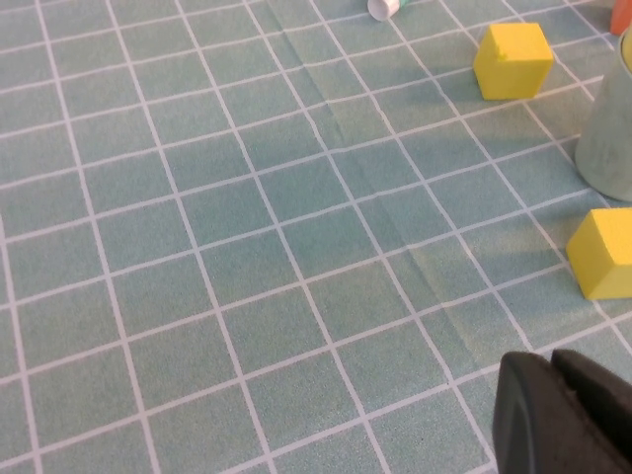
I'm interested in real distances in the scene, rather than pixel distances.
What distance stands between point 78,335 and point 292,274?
0.112m

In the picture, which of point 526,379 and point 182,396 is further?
point 182,396

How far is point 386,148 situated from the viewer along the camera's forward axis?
37.9cm

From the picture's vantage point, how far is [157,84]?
0.402 metres

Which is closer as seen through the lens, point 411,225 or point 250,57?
point 411,225

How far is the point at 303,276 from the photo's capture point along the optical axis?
1.068 feet

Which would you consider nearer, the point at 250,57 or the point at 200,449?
the point at 200,449

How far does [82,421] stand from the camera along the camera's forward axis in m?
0.278

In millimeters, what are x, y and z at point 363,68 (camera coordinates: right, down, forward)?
(32, -122, 419)

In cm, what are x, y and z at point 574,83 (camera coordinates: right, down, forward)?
(17.8, -11.2, 42.1)

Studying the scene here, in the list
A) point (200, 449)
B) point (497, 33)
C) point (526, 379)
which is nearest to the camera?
point (526, 379)

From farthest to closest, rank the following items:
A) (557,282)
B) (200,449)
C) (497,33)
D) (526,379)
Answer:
(497,33) → (557,282) → (200,449) → (526,379)

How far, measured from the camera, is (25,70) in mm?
402

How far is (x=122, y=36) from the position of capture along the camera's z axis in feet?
1.399

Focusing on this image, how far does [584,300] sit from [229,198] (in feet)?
0.672

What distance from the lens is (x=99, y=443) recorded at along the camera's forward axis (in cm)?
27.3

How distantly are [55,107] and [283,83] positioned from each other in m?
0.147

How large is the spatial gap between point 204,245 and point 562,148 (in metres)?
0.234

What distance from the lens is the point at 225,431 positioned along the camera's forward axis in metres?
0.279

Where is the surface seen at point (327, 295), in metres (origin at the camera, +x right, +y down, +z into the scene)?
(0.005, 0.028, 0.320)

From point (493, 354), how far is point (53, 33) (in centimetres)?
36.2

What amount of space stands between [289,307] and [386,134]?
5.46 inches

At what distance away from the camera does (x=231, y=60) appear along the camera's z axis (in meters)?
0.418
